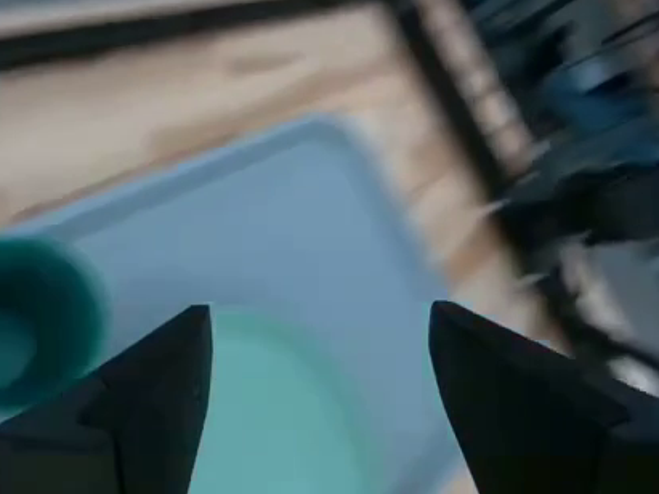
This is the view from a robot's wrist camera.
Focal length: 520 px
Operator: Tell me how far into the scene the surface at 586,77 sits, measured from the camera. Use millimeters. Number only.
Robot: 2647
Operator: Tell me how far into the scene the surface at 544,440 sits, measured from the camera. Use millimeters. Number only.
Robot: 73
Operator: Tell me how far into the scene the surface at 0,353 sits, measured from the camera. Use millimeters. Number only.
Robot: 290
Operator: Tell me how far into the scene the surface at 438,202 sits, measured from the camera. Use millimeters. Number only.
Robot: 652
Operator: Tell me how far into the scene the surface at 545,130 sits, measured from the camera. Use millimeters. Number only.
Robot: 2786
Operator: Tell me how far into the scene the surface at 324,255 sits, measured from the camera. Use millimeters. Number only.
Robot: 495
